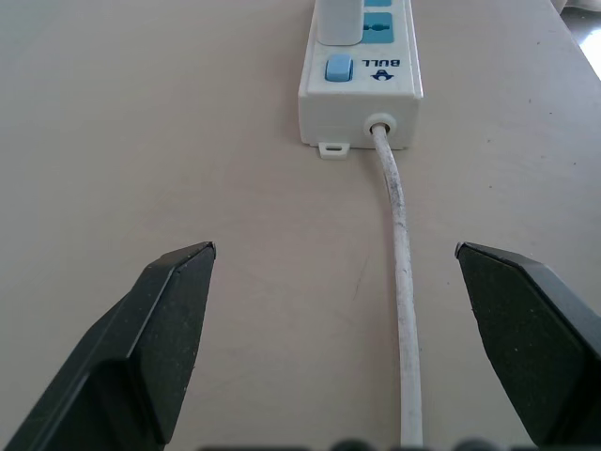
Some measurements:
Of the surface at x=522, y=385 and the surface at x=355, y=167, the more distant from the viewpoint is the surface at x=355, y=167.
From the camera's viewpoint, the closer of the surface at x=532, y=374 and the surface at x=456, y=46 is the surface at x=532, y=374.
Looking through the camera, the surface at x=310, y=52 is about 18.3 cm away.
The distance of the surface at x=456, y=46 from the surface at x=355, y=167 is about 12.8 cm.
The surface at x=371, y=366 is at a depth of 13.4 cm.
